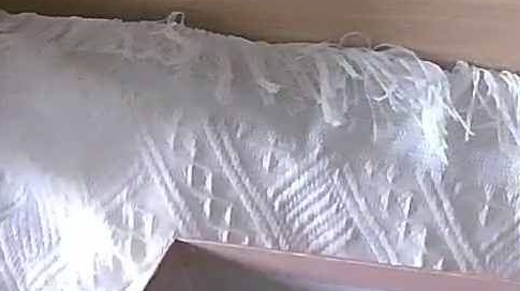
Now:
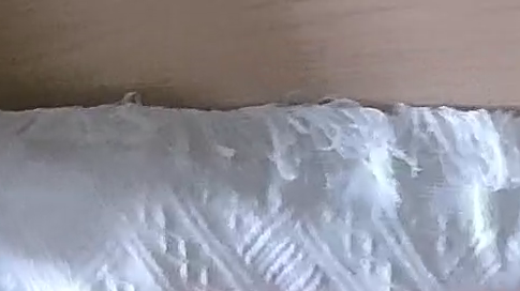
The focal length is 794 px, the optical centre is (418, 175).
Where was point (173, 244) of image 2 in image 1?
[199, 177]
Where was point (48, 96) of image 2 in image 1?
[88, 5]
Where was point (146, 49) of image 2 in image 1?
out of view
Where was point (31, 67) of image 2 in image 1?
out of view
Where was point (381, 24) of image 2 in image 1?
out of view
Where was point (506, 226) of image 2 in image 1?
out of view
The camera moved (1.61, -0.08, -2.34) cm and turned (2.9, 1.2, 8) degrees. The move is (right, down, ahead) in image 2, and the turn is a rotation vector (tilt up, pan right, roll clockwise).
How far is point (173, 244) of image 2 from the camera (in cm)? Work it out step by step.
In image 1: (199, 177)
Lens distortion: too large to triangulate
Depth by eye ~ 39.4 cm
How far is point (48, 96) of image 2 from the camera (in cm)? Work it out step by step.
In image 1: (88, 5)
Lens distortion: too large to triangulate
Depth by eye ~ 44.0 cm
